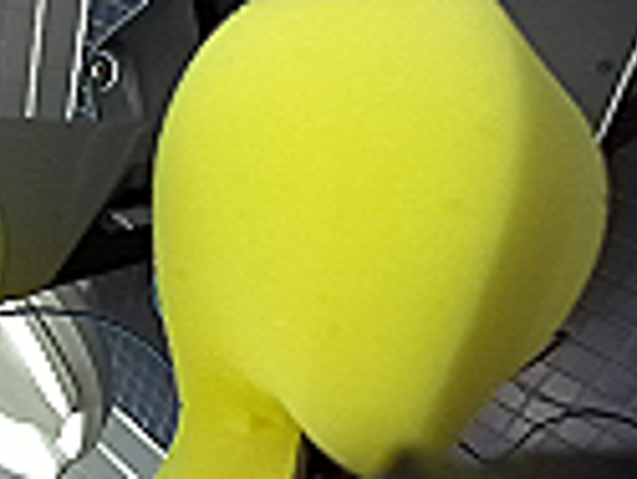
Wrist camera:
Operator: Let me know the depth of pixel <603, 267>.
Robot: 663 millimeters.
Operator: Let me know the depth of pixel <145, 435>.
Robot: 1186 millimeters.
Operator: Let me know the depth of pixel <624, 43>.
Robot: 360 millimeters.
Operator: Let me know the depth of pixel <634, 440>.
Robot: 688 millimeters.
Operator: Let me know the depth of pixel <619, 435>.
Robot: 698 millimeters.
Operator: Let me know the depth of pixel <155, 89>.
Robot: 563 millimeters.
